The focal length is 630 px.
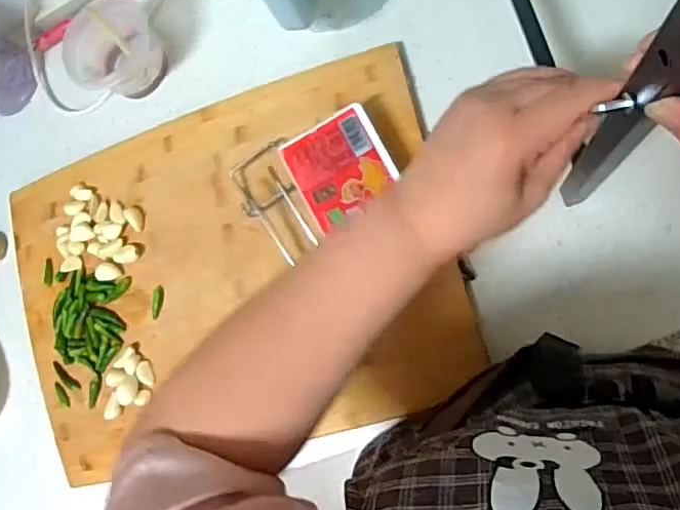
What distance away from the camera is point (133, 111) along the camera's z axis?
0.696 metres

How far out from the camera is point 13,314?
686 millimetres

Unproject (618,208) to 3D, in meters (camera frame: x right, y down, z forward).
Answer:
(0.259, -0.045, 0.549)

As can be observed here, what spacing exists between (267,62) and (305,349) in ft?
1.342

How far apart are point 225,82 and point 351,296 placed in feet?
1.345

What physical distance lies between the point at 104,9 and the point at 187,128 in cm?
16.2

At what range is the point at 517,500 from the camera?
25.4 cm

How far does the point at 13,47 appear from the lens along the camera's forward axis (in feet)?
2.307

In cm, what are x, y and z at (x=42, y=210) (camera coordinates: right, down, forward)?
(-35.7, -5.0, 68.9)

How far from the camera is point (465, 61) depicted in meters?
0.602

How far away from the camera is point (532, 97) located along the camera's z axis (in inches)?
11.47

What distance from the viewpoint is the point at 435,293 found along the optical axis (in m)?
0.562

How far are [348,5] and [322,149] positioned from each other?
15.6 cm

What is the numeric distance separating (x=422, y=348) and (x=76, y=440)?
40.8 cm

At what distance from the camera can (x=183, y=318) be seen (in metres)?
0.625

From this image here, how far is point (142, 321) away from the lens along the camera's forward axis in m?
0.637

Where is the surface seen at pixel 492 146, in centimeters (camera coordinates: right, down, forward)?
(7.3, -5.3, 29.6)
